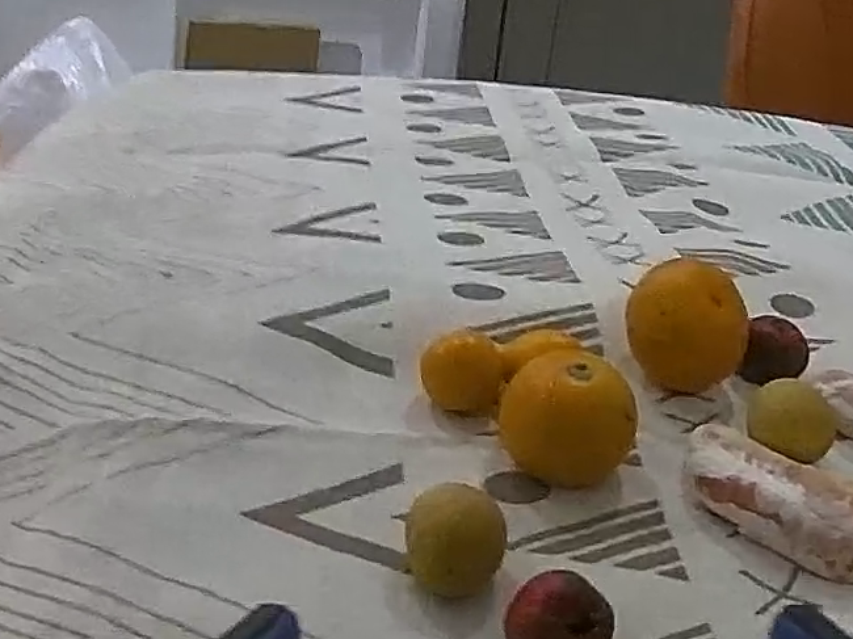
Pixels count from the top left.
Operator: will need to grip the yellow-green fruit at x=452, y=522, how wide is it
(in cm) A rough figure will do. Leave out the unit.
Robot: 2
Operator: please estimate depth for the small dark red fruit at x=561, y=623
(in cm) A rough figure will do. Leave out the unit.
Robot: 21
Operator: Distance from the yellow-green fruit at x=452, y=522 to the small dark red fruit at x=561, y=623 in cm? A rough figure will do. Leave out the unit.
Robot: 4
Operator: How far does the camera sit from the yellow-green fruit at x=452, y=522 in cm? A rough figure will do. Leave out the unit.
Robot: 23
